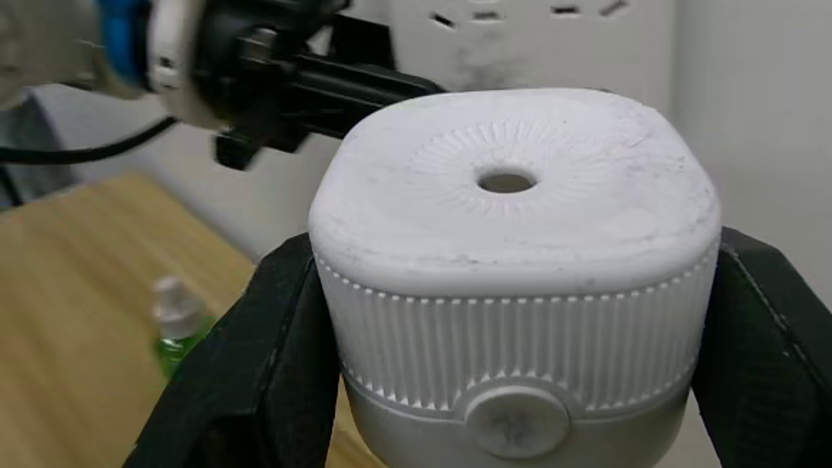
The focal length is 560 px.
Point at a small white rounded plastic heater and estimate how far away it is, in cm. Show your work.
Location: (517, 242)
Edge pixels: (325, 290), (709, 290)
Span in the image = 709 - 325 = 384 px
Real span: about 4.9 cm
Depth = focal length * real span / span in the image = 560 * 4.9 / 384 = 7.1 cm
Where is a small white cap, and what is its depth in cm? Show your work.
Location: (179, 314)
Edge pixels: (179, 279), (179, 338)
Span in the image = 338 - 279 = 59 px
Real span: about 3.7 cm
Depth = focal length * real span / span in the image = 560 * 3.7 / 59 = 35.1 cm
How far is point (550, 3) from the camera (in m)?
0.185
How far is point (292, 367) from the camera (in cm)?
6.7
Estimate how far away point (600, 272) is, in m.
0.063
